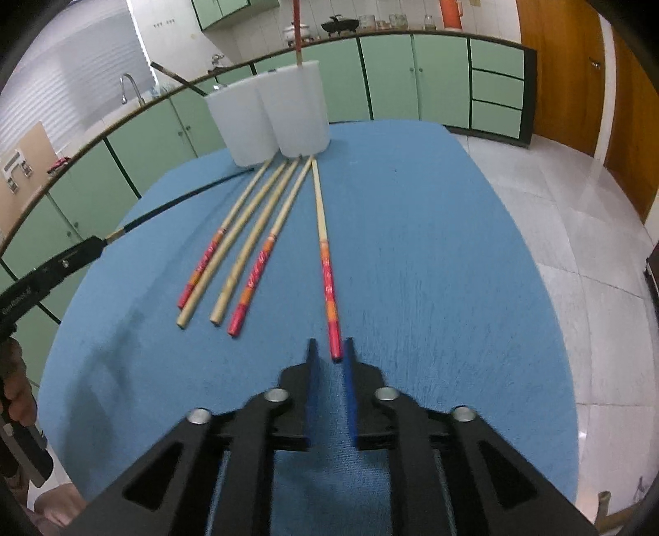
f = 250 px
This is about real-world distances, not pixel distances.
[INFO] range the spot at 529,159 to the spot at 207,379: 1.892 m.
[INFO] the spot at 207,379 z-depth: 0.135 m.
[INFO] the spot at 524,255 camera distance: 0.144 m.
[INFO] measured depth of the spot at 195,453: 0.044 m.
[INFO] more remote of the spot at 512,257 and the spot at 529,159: The spot at 529,159.
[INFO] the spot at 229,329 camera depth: 0.150 m.
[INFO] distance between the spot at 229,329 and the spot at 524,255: 0.211 m.
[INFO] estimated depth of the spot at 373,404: 0.070 m.
